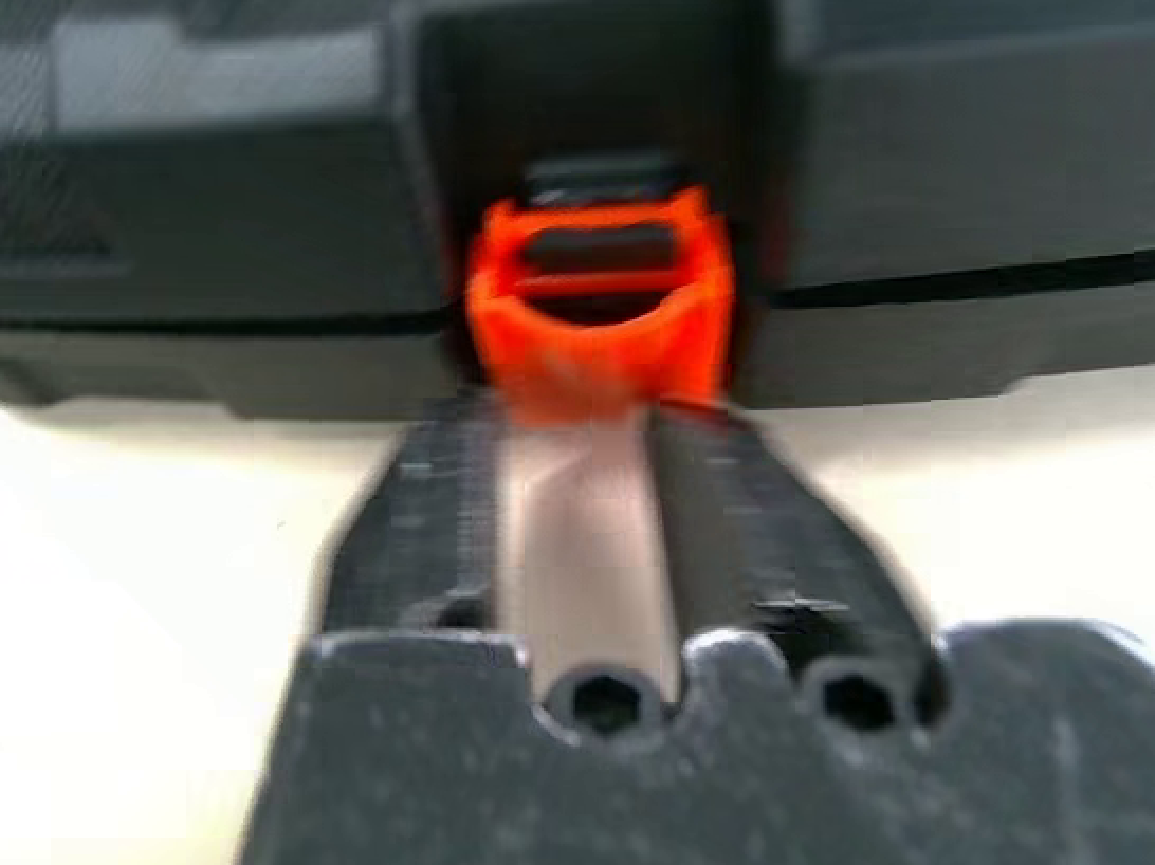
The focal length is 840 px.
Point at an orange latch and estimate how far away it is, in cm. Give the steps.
Position in the image: (597, 303)
Endpoints: (594, 206), (608, 415)
Size in the image = sqrt((608 - 594)^2 + (415 - 206)^2) = 209 px
Real size: about 2.4 cm
Depth = focal length * real size / size in the image = 840 * 2.4 / 209 = 9.6 cm
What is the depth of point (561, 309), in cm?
9.5
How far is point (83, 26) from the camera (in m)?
0.087
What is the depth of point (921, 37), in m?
0.074
